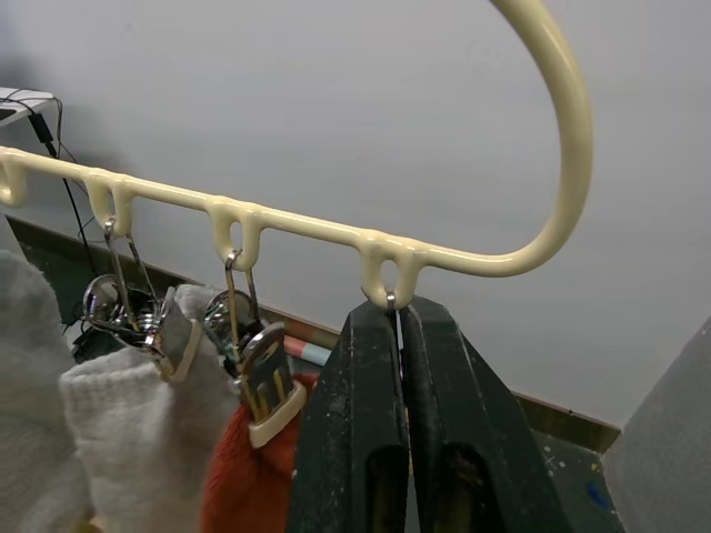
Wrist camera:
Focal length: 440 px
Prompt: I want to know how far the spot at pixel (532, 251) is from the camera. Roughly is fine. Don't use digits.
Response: Nine centimetres

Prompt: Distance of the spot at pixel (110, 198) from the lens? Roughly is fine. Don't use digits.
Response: Twelve centimetres

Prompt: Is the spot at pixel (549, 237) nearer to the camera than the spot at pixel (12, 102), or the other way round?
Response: The spot at pixel (549, 237)

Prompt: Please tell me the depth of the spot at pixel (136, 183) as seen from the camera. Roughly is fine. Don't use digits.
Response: Twelve centimetres

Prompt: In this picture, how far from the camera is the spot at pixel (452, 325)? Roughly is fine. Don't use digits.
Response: Eight centimetres

